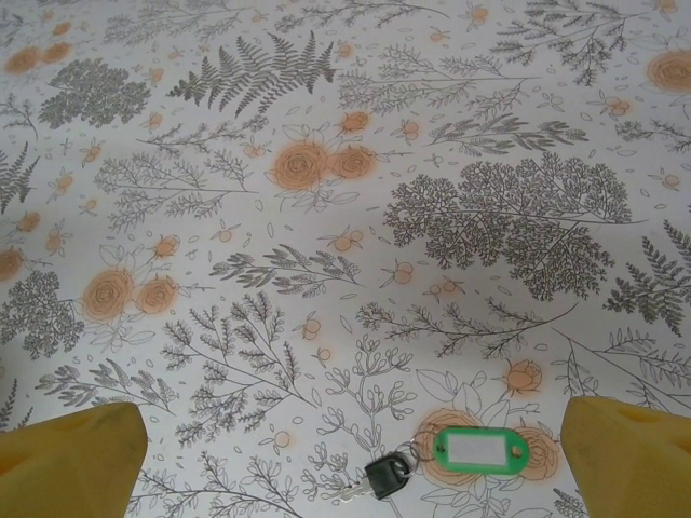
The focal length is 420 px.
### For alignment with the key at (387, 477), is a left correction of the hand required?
No

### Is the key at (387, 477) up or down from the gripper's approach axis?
Move the gripper down.

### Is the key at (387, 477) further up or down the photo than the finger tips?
In the photo, the key at (387, 477) appears further down.

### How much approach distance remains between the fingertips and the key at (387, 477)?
8.7 centimetres more.

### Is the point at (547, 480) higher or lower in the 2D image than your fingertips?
The point at (547, 480) is lower in the 2D image.

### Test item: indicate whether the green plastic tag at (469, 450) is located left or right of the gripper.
The answer is right.

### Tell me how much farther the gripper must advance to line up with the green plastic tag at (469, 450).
9.2 centimetres ahead.

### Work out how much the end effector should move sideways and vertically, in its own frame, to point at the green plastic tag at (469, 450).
Move 6.5 centimetres right and 11.9 centimetres down.

